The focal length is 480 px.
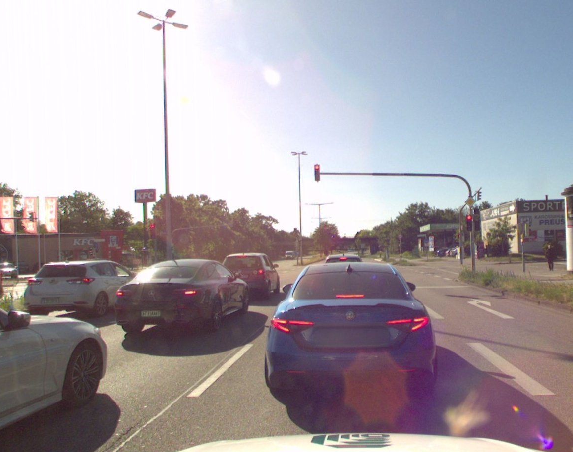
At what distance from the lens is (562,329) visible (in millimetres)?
8593

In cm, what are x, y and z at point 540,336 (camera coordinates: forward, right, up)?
(796, 454, -194)

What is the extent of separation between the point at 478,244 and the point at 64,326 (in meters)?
53.8

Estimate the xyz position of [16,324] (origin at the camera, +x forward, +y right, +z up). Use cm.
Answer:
(432, -222, -83)

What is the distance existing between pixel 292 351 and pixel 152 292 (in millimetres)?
5039

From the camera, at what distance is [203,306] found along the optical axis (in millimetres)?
9062

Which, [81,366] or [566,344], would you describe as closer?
[81,366]

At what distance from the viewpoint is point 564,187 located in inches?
842

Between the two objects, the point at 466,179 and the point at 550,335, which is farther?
the point at 466,179

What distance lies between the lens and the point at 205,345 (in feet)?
27.2

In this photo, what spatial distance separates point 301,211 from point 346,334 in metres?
57.8

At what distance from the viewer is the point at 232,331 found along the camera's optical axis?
31.4 ft

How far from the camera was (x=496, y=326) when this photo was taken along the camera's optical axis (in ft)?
30.4

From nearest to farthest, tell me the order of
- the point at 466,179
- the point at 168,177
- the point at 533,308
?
the point at 533,308, the point at 466,179, the point at 168,177

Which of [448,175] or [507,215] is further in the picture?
[507,215]

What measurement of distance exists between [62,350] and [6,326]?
2.06 ft

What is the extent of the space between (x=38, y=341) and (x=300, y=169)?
58.7 m

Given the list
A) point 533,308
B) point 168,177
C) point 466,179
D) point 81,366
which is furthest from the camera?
point 168,177

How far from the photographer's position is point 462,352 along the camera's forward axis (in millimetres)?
6915

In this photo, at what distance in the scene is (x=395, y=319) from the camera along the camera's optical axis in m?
4.60

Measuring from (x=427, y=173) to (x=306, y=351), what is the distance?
69.8ft

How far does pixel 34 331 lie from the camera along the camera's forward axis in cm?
453

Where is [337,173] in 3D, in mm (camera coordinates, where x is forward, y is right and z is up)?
(24875, 2798, 2675)
